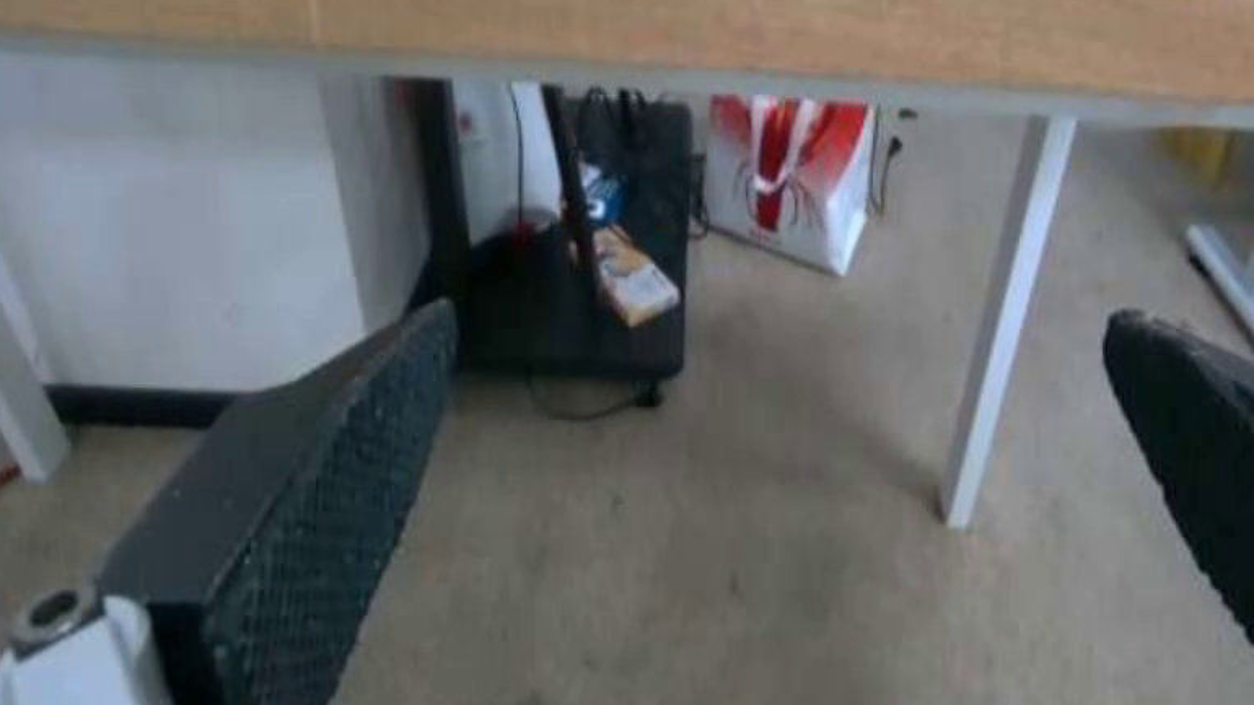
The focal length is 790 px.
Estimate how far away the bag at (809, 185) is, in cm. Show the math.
Physical size ≈ 30.0 cm
Opposite edges: (704, 176), (866, 190)
Apparent size = √((866 − 704)² + (190 − 176)²) = 163 px
Depth = focal length × physical size ÷ apparent size = 790 × 30.0 ÷ 163 = 145.4 cm
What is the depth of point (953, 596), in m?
0.989
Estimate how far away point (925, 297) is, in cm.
142.2
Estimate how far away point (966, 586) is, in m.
0.998
